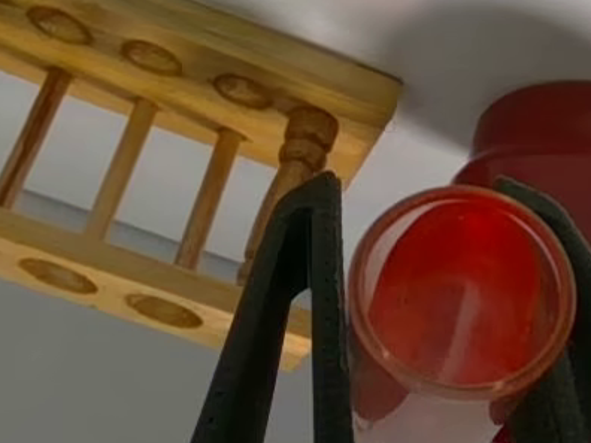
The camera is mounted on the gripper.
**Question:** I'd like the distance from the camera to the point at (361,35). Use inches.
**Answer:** 10.7

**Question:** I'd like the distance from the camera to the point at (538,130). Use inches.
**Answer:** 10.2

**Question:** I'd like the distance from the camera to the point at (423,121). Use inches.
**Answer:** 12.0

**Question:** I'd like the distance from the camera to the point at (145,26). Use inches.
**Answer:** 10.8

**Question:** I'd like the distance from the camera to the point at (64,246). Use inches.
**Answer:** 9.8

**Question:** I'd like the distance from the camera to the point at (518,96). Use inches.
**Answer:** 10.7

